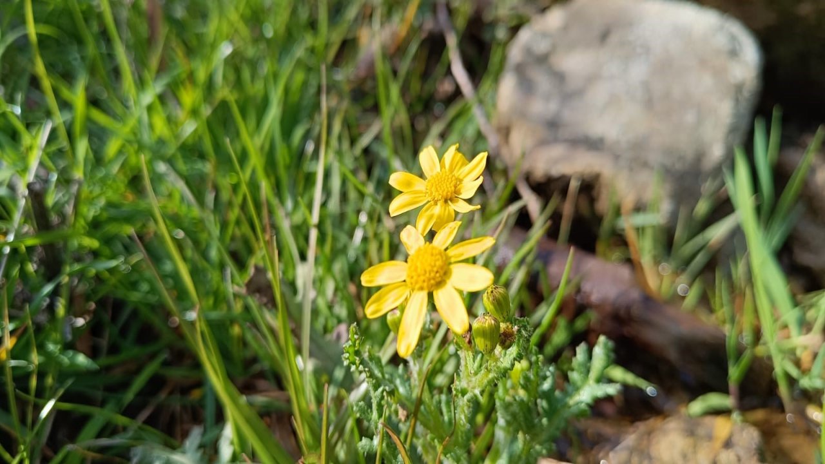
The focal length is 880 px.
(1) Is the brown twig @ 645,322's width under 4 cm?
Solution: Yes.
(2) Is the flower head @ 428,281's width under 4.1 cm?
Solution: Yes.
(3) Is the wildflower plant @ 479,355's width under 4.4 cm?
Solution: No.
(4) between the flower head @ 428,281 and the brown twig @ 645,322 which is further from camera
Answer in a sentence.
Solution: Depth comparison of the flower head @ 428,281 and the brown twig @ 645,322: the farther is the brown twig.
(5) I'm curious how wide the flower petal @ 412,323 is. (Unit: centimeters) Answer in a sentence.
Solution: Edge to edge, the flower petal @ 412,323 spans 0.4 cm.
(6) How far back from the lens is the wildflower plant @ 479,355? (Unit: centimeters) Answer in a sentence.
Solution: From the lens, the wildflower plant @ 479,355 is about 17.3 cm away.
